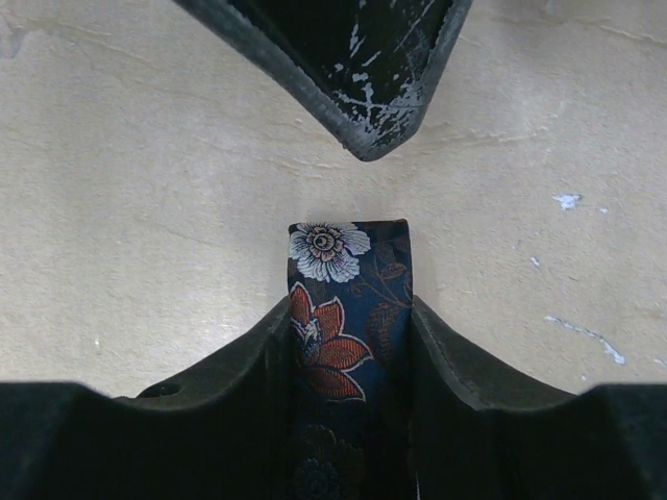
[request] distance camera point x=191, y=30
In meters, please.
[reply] 0.157
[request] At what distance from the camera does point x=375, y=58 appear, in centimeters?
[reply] 6.6
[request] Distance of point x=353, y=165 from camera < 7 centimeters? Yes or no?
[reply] No
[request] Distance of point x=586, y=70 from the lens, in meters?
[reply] 0.146
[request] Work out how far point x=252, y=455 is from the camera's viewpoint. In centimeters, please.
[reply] 7.7
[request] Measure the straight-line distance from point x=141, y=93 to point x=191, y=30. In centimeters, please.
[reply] 2.7
